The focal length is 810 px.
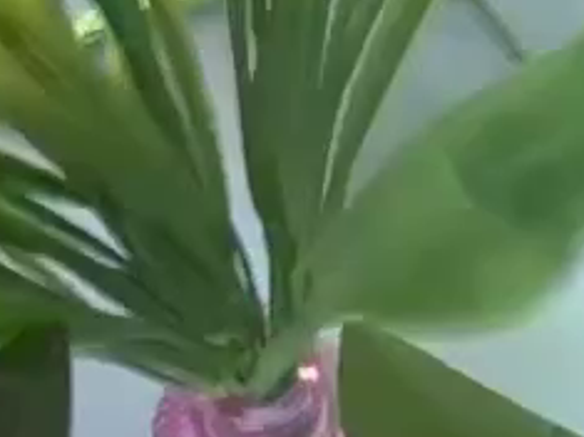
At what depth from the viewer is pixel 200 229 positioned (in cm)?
12.8

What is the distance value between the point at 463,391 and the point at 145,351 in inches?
2.46

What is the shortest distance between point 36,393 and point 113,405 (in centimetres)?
23.2

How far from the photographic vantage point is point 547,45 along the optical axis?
399 millimetres

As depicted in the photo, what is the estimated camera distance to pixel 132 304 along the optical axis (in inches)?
5.05

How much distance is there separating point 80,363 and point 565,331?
0.181 m

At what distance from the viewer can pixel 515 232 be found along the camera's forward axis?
107 millimetres

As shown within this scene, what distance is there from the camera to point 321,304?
13.0 centimetres

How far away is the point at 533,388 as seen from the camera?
298 millimetres

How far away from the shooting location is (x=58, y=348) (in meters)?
0.092

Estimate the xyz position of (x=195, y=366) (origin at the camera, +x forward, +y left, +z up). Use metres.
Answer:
(0.141, 0.017, -0.026)

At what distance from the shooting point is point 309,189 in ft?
0.417

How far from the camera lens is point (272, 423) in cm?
17.4

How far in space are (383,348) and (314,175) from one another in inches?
1.45

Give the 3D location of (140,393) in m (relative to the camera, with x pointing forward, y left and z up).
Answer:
(0.302, 0.058, -0.067)

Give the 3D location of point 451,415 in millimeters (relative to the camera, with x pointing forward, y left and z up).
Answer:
(81, -15, -19)

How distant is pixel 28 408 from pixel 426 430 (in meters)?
0.039
